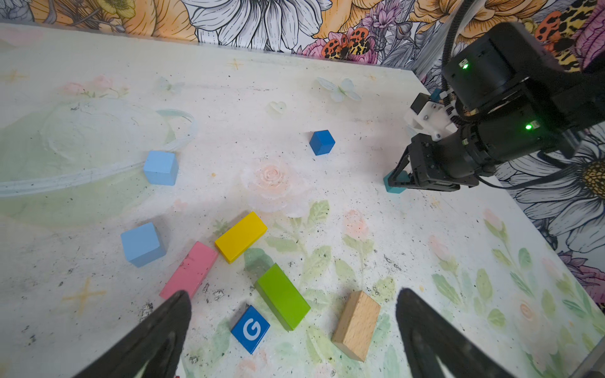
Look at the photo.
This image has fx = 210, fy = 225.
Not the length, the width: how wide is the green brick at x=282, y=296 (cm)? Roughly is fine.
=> approx. 3 cm
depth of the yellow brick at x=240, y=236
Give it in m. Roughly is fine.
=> approx. 0.27 m
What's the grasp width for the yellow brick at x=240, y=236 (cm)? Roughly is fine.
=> approx. 3 cm
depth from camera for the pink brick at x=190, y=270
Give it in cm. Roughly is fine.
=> approx. 23 cm
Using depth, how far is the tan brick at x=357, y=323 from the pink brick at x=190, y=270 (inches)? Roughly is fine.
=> approx. 8 in
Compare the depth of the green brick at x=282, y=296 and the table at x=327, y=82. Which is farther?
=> the table
